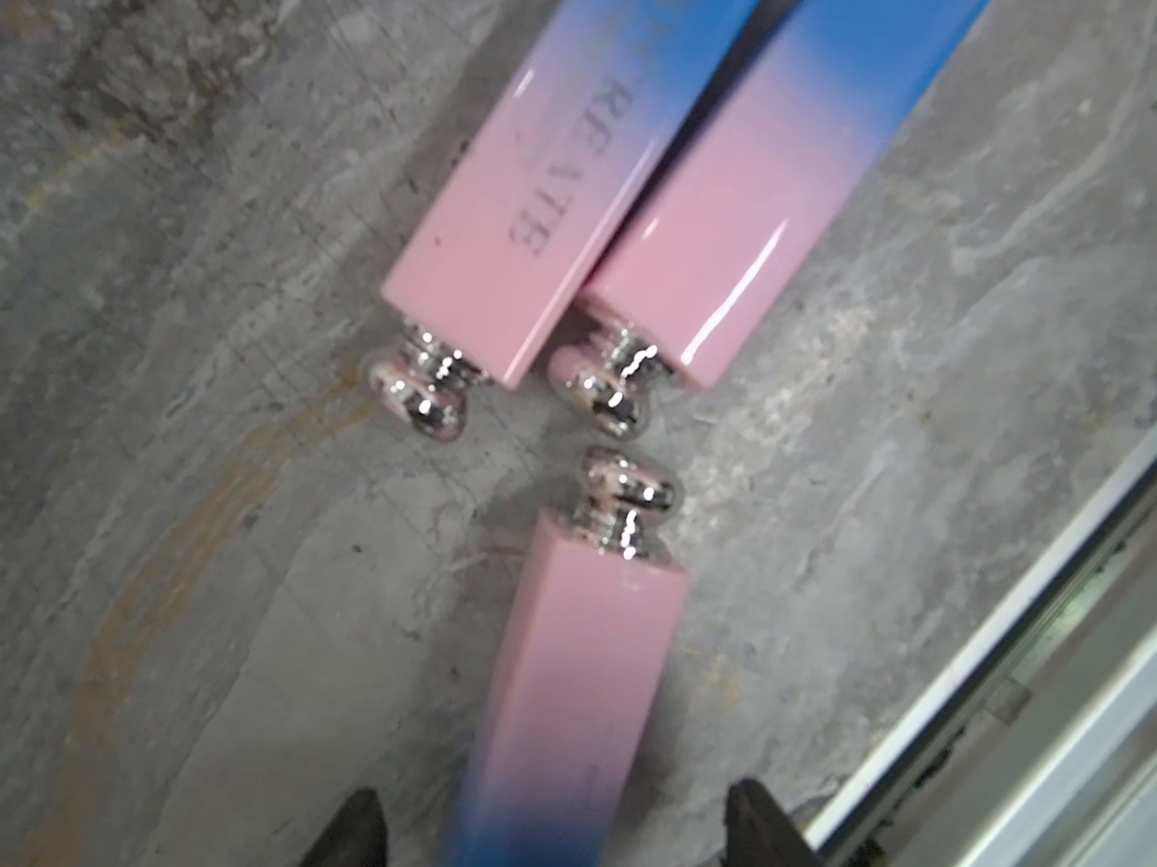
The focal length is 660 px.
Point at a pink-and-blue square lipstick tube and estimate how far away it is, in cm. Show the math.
Location: (714, 243)
Edges: (732, 91), (859, 182)
Size in pixels = sqrt((859 - 732)**2 + (182 - 91)**2) = 156 px
Physical size ~ 1.9 cm
Distance from the camera = focal length * physical size / size in pixels = 660 * 1.9 / 156 = 8.0 cm
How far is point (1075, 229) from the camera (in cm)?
10.6
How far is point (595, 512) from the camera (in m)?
0.091
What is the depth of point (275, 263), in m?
0.093
